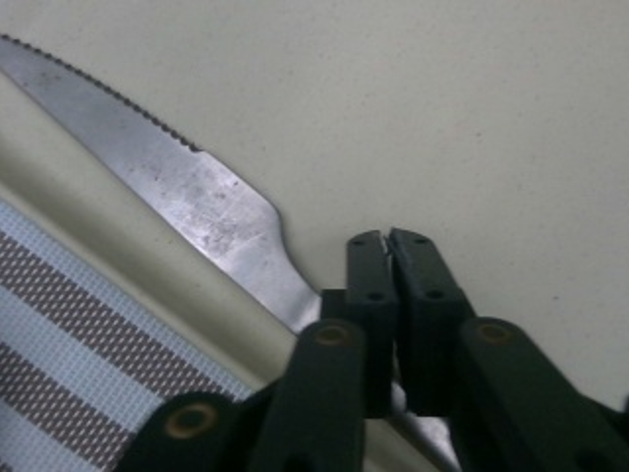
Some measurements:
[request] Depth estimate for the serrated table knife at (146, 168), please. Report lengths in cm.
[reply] 11.5
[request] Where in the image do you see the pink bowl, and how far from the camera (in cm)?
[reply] pink bowl not visible
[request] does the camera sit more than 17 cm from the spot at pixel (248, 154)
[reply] no
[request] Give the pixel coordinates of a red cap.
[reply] not in this picture
